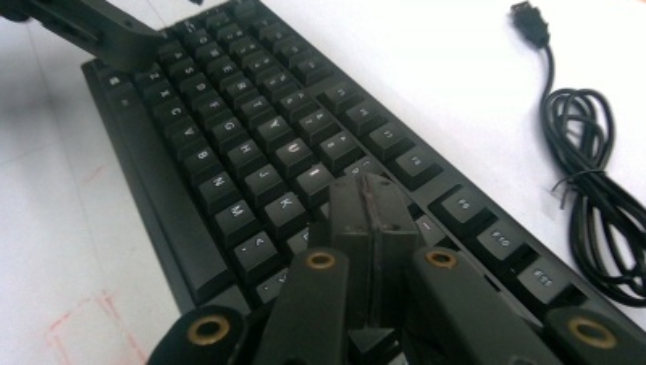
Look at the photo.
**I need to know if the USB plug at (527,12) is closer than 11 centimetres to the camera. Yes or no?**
no

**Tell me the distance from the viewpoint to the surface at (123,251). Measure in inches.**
6.5 inches

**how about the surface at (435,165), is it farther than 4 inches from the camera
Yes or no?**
yes

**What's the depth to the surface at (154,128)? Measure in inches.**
7.3 inches

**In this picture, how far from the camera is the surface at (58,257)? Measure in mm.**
166 millimetres

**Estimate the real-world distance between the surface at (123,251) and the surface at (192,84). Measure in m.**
0.096 metres

